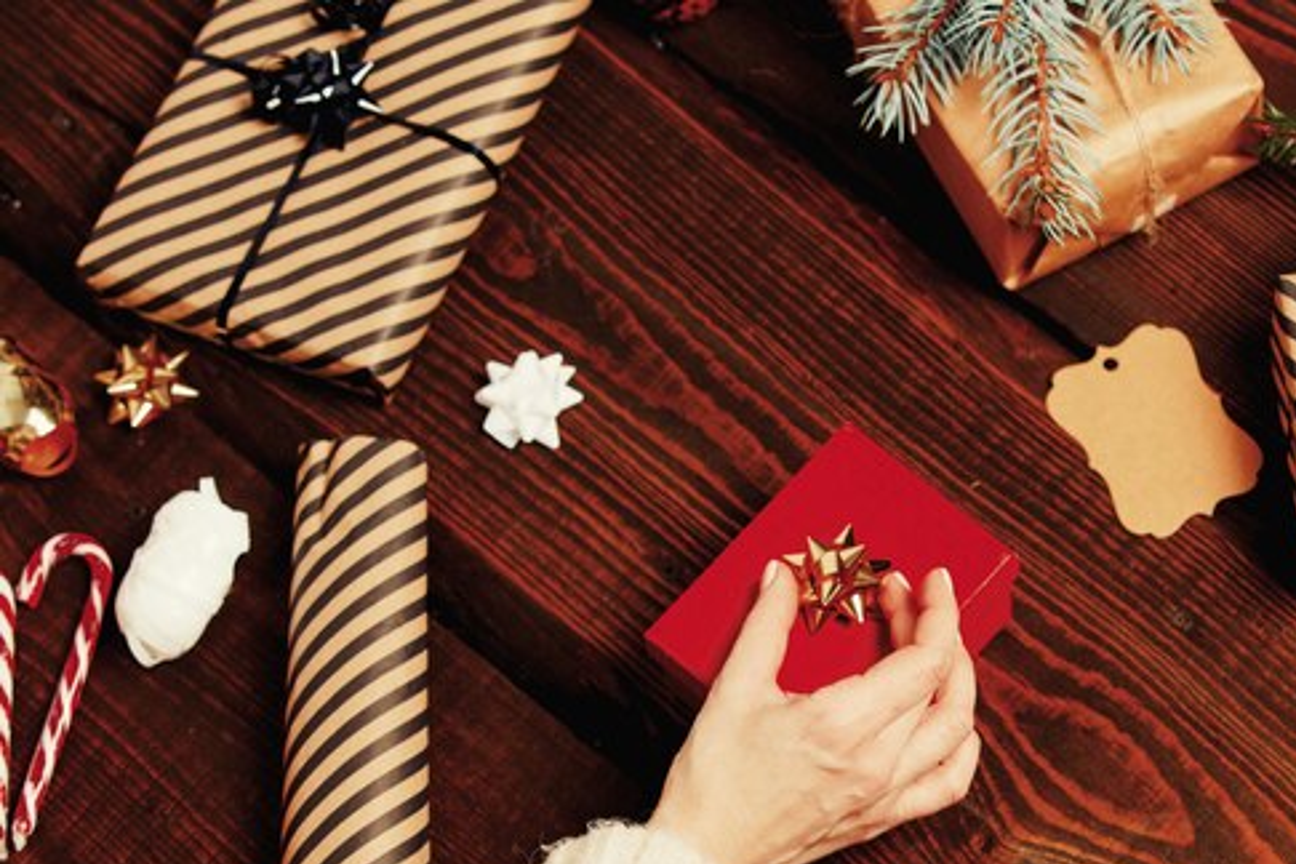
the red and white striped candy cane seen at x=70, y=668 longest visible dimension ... 0.146 m
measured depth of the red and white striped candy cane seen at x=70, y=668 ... 1.085 m
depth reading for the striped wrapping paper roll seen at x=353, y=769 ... 1.048 m
